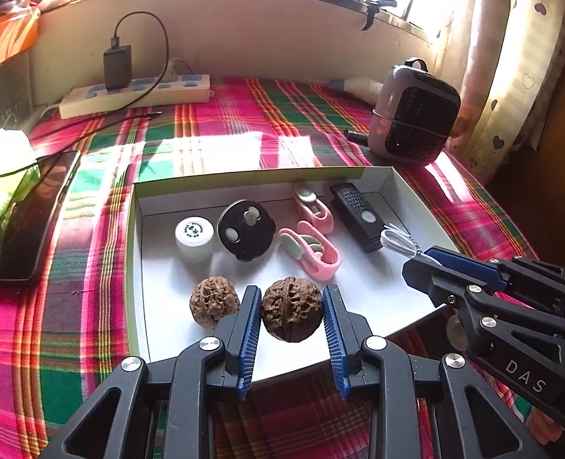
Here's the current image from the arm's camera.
- estimated depth of the spot at (470, 206): 31.5cm
- estimated depth of the spot at (336, 139): 33.7cm
- estimated depth of the spot at (265, 366): 14.1cm
- estimated depth of the spot at (329, 67): 49.3cm
- estimated depth of the spot at (352, 57): 48.2cm
- estimated depth of the spot at (228, 272): 17.8cm
- camera range to the spot at (387, 354): 7.1cm
- the spot at (265, 366) → the spot at (387, 354) length: 9.3cm
